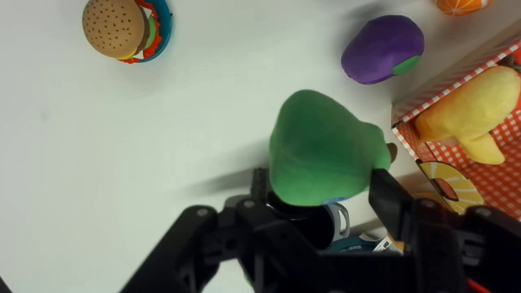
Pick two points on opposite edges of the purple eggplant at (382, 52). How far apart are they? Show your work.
Real size ≈ 6.5 cm
Opposite edges: (370, 20), (392, 76)
Size in the image = √((392 − 370)² + (76 − 20)²) = 60 px
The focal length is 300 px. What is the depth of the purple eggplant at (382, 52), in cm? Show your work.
Distance from the camera = focal length × real size / size in the image = 300 × 6.5 / 60 = 32.5 cm
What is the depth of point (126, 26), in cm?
31.8
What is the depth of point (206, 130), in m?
0.421
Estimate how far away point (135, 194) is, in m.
0.469
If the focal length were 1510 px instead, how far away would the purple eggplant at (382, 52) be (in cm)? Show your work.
Distance from the camera = focal length × real size / size in the image = 1510 × 6.5 / 60 = 163.6 cm
